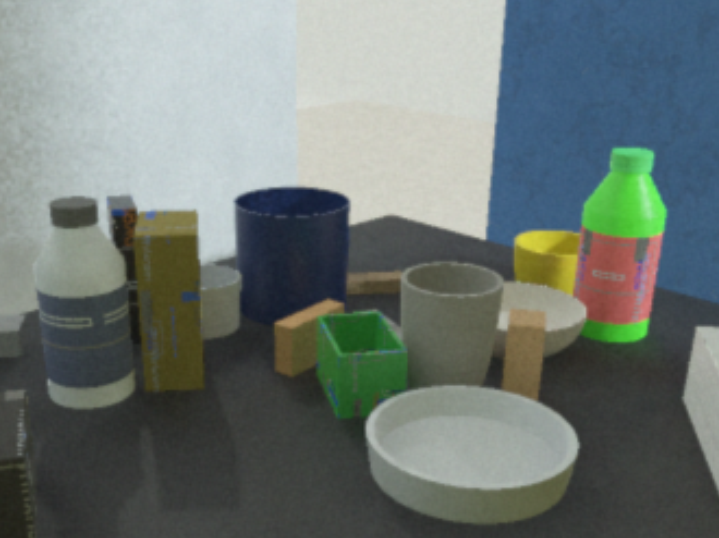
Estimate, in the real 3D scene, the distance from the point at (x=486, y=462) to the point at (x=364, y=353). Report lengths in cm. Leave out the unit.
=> 10
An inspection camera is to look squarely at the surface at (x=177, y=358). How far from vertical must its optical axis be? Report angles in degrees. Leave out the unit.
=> 90
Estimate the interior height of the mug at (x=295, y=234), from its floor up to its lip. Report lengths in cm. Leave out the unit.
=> 9
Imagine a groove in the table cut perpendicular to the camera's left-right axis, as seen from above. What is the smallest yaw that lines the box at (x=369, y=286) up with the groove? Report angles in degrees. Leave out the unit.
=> 79
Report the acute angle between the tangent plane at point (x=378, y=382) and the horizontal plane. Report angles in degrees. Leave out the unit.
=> 90
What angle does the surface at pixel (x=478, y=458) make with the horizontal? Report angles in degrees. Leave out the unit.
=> 0
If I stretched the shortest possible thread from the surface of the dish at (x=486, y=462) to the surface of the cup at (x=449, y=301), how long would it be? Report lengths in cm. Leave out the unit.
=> 1
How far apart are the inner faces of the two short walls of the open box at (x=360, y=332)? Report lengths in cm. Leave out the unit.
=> 7
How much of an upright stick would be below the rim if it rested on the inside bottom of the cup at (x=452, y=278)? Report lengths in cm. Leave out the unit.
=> 8
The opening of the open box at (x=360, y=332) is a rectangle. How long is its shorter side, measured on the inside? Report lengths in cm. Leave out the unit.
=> 4
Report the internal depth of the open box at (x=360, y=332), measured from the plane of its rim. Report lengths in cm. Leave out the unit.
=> 4
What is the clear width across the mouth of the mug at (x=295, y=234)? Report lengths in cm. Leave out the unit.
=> 9
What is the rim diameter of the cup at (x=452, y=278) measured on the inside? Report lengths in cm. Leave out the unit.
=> 6
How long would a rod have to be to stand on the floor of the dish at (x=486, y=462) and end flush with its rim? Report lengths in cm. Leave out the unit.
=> 2
